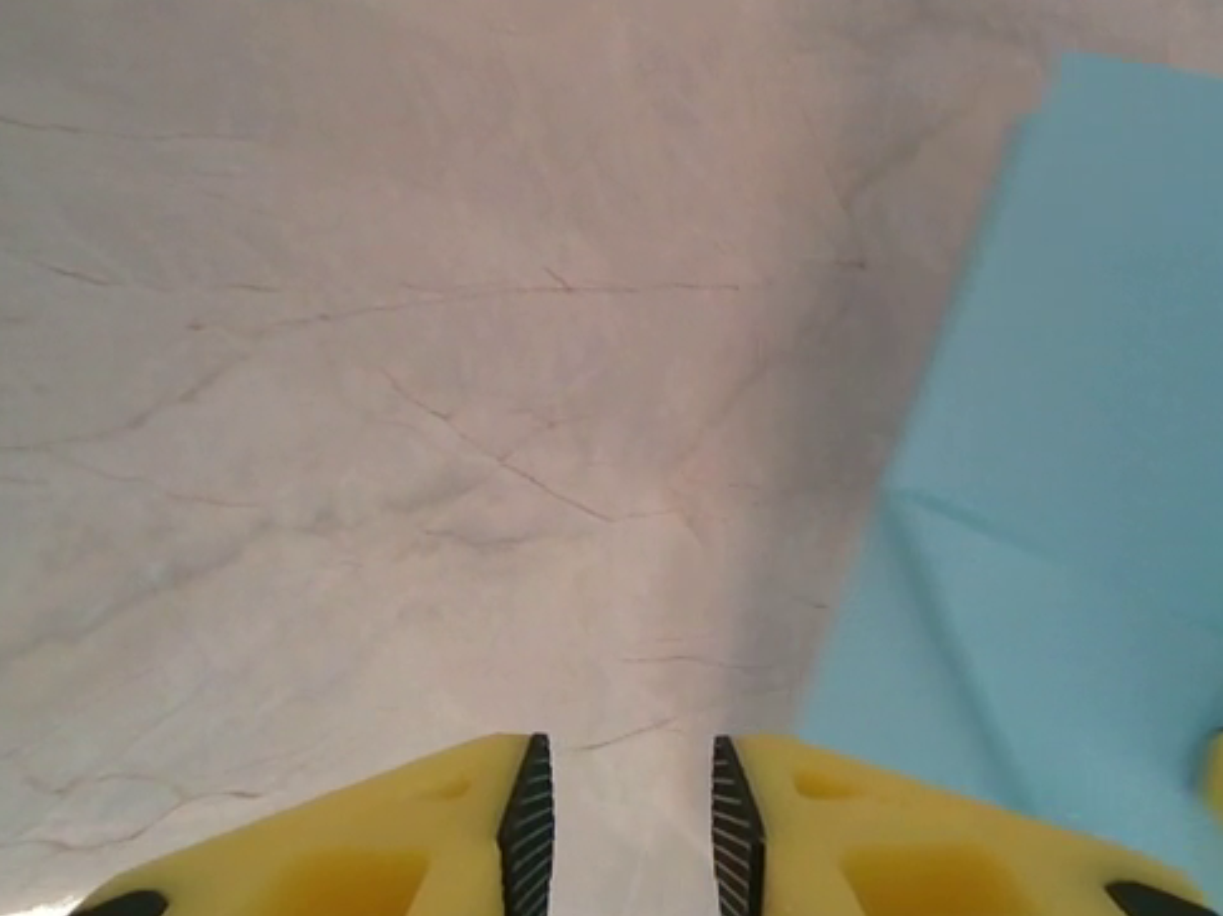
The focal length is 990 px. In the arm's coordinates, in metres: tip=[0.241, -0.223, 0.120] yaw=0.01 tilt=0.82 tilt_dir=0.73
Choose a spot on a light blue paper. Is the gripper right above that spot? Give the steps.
Light blue paper: at (1161, 505)
Going straight down, the gripper lands at: (261, 635)
Offset right in the picture ≈ 0.139 m
Offset up in the picture ≈ 0.020 m
Picture right, in the arm's axes = (cos(yaw), sin(yaw)) = (cos(0.01), sin(0.01)) = (1.000, 0.010)
Picture up, in the arm's axes = (-sin(yaw), cos(yaw)) = (-0.010, 1.000)
Move = offset right × picture right + offset up × picture up = 0.139 × (1.000, 0.010) + 0.020 × (-0.010, 1.000) = (0.139, 0.021) m
Goal = tip + move = (0.241, -0.223) + (0.139, 0.021) = (0.380, -0.202) m
Distance to move = √(0.139² + 0.021²) = 0.141 m
Lined up (within 0.02 m)? 0.141 ≥ 0.02, so no
